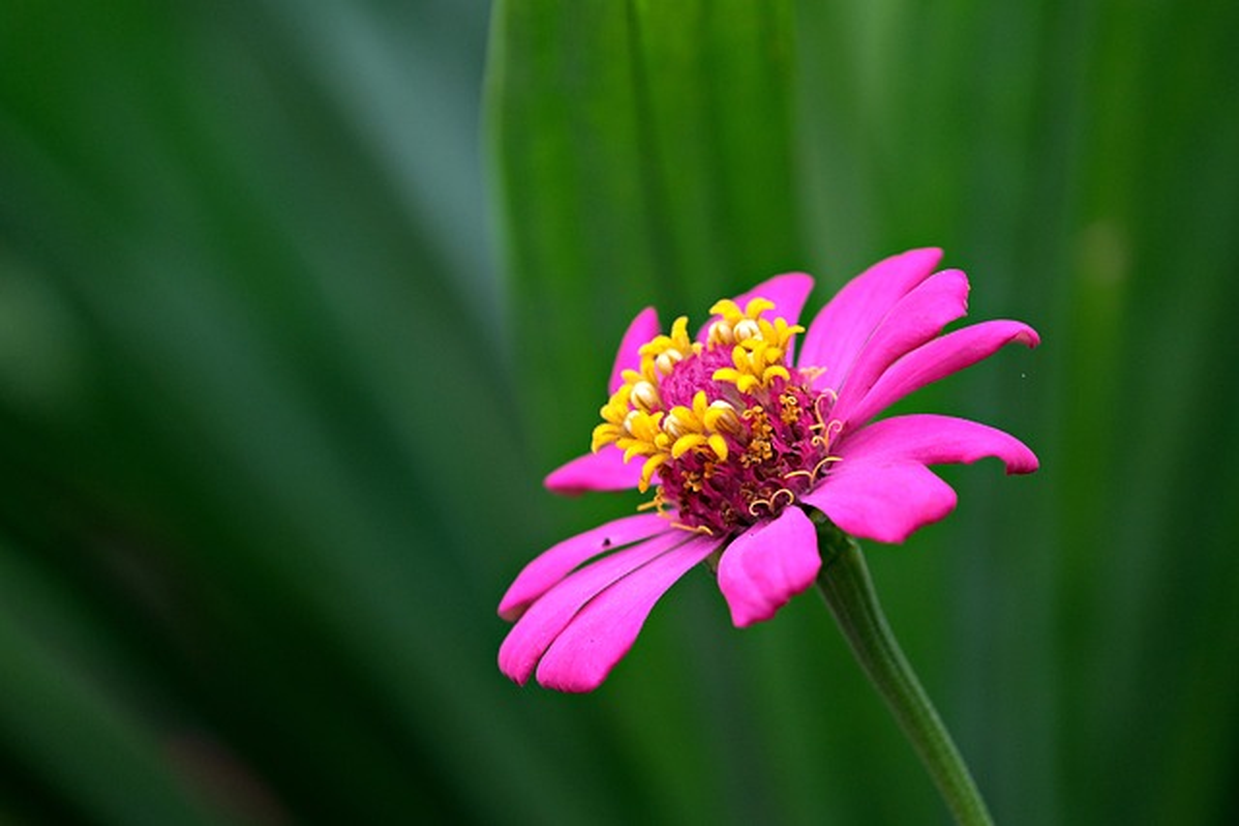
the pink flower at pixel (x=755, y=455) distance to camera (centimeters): 21.1
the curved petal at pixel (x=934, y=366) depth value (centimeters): 19.7
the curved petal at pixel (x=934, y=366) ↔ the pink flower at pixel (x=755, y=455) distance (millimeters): 20
